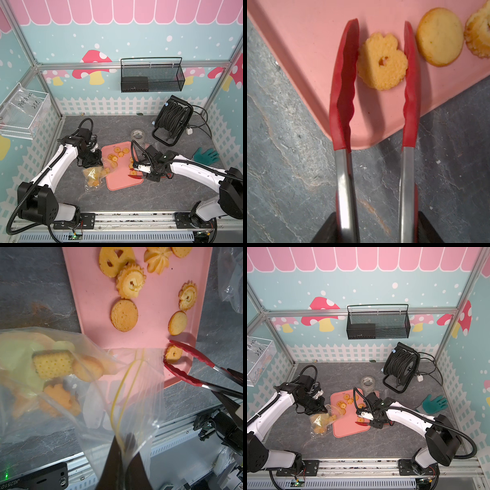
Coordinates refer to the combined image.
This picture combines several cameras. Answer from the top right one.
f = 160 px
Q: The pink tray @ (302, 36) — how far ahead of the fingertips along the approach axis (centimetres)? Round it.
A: 8
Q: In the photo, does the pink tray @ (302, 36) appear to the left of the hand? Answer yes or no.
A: Yes.
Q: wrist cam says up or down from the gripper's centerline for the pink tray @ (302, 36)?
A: up
